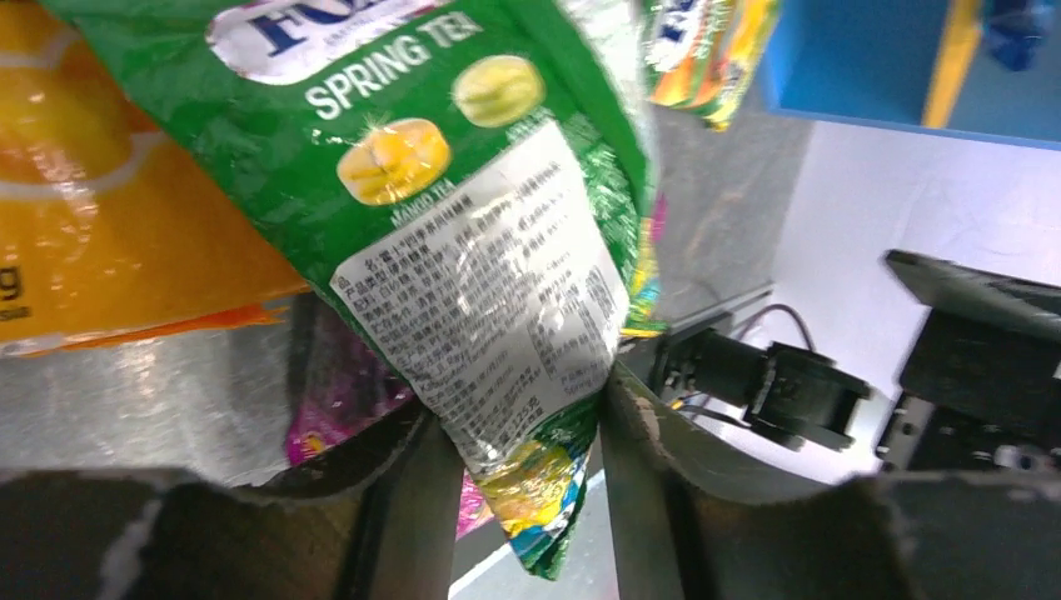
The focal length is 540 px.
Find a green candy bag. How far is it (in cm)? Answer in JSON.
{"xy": [411, 131], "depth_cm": 8.0}
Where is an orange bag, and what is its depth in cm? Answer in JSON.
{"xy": [134, 255], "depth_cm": 8.6}
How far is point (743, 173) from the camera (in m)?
0.52
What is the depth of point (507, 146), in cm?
8.8
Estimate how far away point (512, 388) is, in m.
0.11
